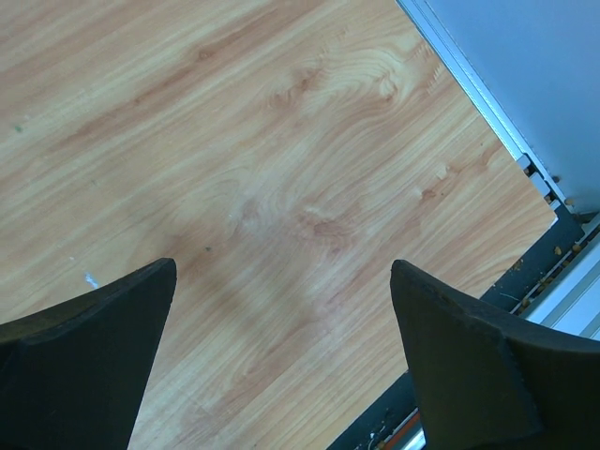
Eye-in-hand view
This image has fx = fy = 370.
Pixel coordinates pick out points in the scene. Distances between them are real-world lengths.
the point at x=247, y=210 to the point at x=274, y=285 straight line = 5.2 cm
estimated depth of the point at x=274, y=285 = 24.0 cm
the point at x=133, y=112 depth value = 23.3 cm
